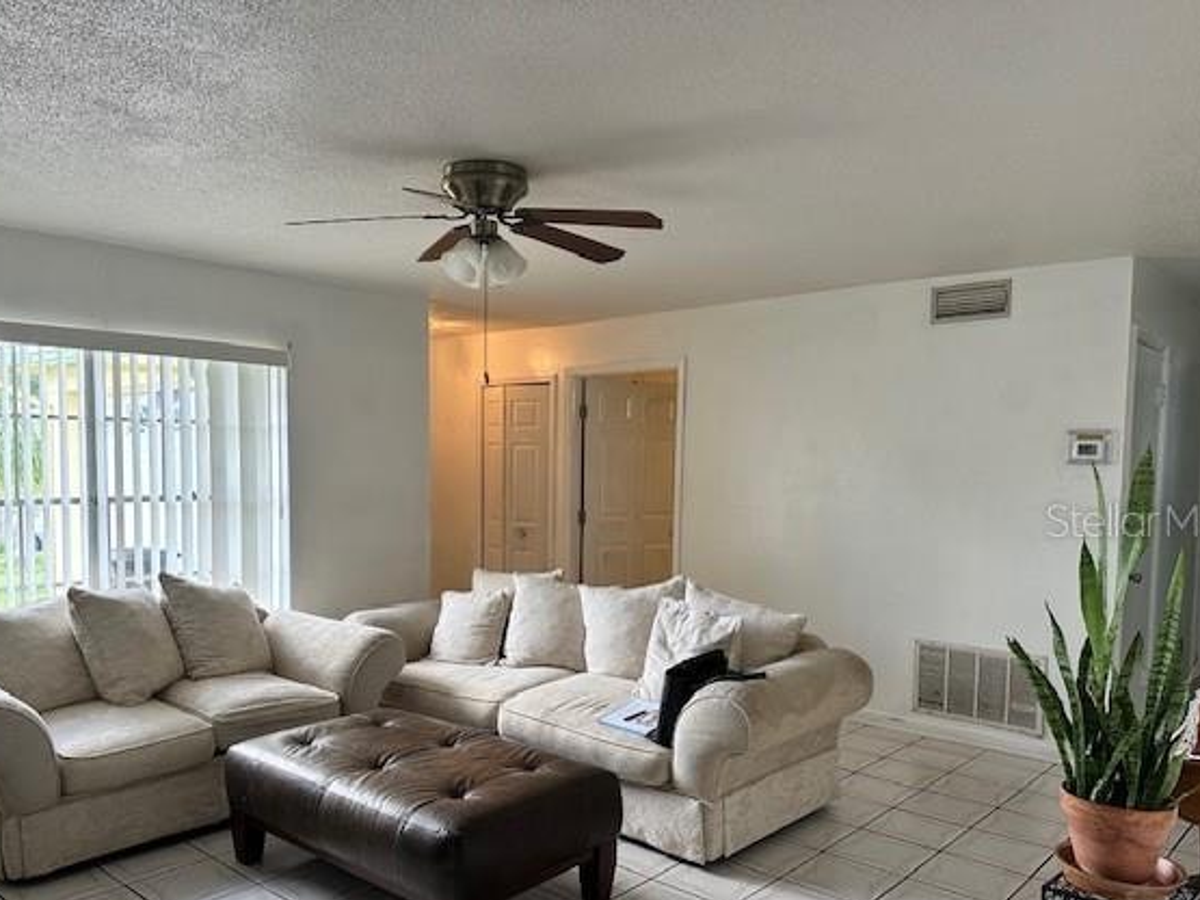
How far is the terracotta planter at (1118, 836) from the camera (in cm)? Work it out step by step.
Opposite edges: (1060, 801), (1176, 821)
Physical size: about 24.2 cm
Size in the image = sqrt((1176 - 1060)^2 + (821 - 801)^2) = 118 px
Focal length: about 920 px
Depth = focal length * physical size / size in the image = 920 * 24.2 / 118 = 188.7 cm
